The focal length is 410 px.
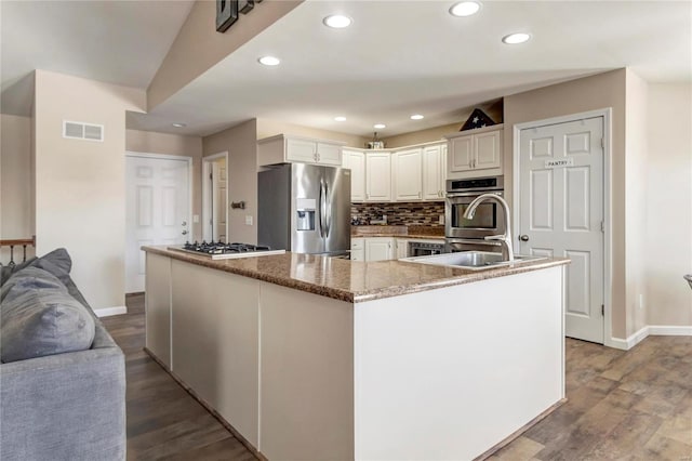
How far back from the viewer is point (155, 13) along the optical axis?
380cm

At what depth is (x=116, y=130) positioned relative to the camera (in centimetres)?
475

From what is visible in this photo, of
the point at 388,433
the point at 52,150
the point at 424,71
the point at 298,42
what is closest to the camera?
the point at 388,433

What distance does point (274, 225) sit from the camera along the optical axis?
192 inches

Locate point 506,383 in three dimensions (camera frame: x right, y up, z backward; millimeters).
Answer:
(800, -762, -2039)

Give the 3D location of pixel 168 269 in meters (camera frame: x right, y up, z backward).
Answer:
(-1.30, -0.29, -2.99)

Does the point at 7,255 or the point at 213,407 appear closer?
the point at 213,407

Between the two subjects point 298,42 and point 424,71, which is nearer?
point 298,42

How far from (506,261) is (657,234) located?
2655 millimetres

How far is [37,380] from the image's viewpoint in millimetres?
1229

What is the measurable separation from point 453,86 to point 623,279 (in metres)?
2.26

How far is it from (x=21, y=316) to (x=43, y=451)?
452 mm

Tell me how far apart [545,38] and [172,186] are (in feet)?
17.4

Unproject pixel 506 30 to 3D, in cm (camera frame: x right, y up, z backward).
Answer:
(105, 131, -268)

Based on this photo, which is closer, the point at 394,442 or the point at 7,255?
the point at 394,442

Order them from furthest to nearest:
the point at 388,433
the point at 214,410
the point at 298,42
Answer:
the point at 298,42, the point at 214,410, the point at 388,433

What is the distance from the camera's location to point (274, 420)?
1.83m

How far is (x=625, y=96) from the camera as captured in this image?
3.42 metres

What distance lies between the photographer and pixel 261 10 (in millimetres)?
2705

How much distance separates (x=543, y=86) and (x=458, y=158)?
111cm

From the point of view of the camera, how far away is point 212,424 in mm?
2242

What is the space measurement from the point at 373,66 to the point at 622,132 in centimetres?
216

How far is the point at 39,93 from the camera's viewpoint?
4.29 meters
